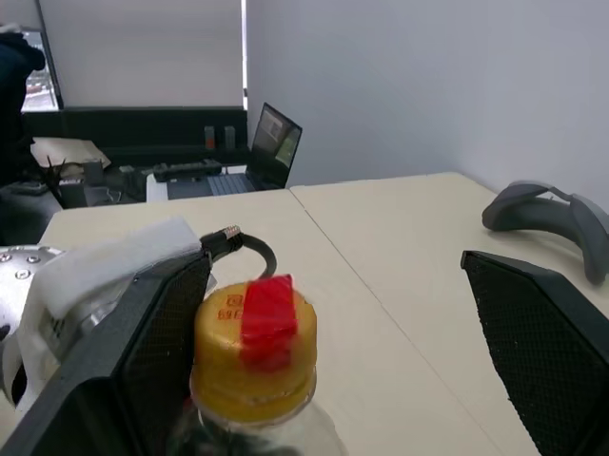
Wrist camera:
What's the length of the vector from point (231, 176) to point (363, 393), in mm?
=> approximately 730mm
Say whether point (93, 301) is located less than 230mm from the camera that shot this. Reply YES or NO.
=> YES
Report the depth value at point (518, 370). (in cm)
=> approximately 7.8cm
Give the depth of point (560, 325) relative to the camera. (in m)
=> approximately 0.066m
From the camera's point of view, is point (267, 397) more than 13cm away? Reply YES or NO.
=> NO
